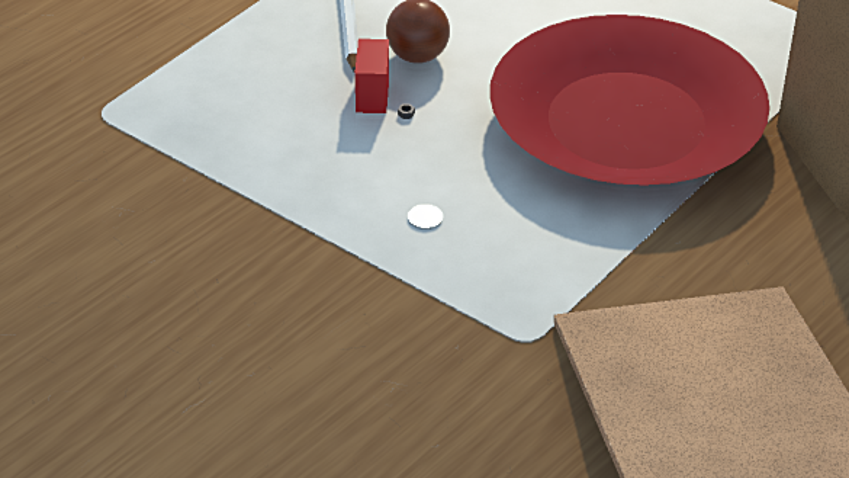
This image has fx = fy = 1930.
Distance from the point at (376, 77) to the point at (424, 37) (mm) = 53
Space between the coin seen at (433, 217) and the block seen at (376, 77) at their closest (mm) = 96
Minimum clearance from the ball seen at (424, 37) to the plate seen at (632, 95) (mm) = 42
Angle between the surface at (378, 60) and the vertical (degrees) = 90
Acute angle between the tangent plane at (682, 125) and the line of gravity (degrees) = 90
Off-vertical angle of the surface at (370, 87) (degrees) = 0
